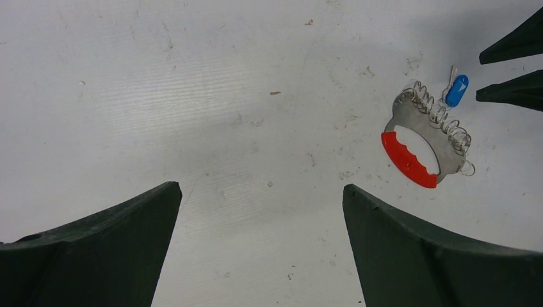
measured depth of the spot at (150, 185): 312 mm
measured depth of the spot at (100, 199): 302 mm
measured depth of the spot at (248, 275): 354 mm
